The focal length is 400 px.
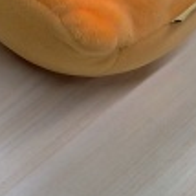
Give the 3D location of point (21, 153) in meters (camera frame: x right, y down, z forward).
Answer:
(-0.035, 0.025, 0.174)

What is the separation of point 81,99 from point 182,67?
2.38 inches

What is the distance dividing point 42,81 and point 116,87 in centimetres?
3.7

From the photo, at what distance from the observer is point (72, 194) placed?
0.165 m

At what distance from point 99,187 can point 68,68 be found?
5.2 centimetres

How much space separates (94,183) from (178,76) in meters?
0.082

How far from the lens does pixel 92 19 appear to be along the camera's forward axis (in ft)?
0.472

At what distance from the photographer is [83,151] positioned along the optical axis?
18.0cm

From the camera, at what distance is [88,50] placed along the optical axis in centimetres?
14.9

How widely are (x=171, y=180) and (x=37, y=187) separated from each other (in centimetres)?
5.7

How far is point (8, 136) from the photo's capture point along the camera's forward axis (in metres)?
0.179

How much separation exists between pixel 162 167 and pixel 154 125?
0.075ft

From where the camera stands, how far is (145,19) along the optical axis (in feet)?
0.509

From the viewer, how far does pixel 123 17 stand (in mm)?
149

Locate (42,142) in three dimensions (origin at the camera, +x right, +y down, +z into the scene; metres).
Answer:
(-0.026, 0.020, 0.180)

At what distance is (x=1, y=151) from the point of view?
17.3cm

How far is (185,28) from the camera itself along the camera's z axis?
178mm

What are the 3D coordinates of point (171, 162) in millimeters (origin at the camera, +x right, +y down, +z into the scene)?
(31, 28, 184)
